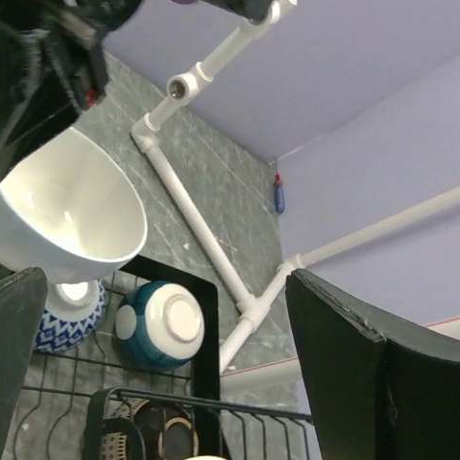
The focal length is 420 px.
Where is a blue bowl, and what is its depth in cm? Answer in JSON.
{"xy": [157, 321], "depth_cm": 48.2}
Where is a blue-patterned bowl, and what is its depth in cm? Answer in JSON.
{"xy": [76, 301], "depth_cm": 42.1}
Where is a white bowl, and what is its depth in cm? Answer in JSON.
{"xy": [59, 219], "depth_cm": 29.4}
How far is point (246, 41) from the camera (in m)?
0.543
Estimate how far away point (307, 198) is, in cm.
91.0
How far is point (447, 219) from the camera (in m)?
0.674
